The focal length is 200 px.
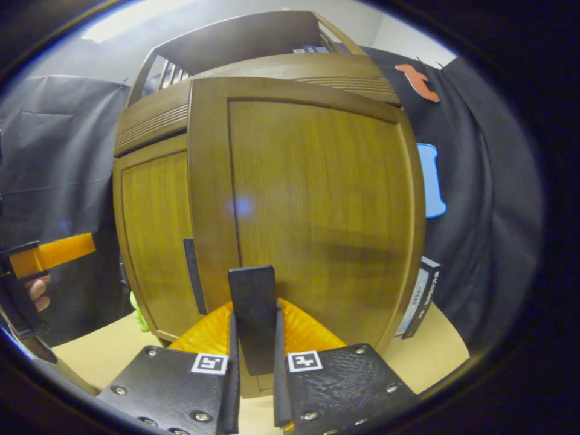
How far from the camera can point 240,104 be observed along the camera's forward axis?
0.148m

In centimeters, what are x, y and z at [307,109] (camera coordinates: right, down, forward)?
(2.3, -12.4, 16.9)

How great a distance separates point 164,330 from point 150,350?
389 millimetres

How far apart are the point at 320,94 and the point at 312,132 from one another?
2.25 inches

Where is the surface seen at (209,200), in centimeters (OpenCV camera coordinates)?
(-6.5, -1.6, 14.6)

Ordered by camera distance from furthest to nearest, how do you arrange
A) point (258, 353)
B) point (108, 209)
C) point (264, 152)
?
1. point (108, 209)
2. point (264, 152)
3. point (258, 353)

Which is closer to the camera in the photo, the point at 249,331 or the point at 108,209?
the point at 249,331

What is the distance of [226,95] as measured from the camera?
5.50 inches

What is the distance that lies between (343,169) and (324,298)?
158mm

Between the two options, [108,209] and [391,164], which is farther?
[108,209]

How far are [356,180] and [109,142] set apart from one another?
104.5 centimetres

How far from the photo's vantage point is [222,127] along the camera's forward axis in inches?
5.66

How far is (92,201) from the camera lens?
516 millimetres

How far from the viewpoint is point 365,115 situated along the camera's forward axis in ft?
0.613

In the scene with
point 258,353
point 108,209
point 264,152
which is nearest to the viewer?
point 258,353

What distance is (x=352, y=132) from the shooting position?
18.5cm

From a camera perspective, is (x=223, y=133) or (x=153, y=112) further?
(x=153, y=112)

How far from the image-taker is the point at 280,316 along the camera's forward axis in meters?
0.111

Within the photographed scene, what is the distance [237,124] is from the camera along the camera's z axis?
152 millimetres

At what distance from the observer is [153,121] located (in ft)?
0.708

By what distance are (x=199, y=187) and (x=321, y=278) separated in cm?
15.6

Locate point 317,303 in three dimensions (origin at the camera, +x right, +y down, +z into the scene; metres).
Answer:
(0.035, 0.109, 0.198)

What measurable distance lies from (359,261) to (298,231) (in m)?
0.085
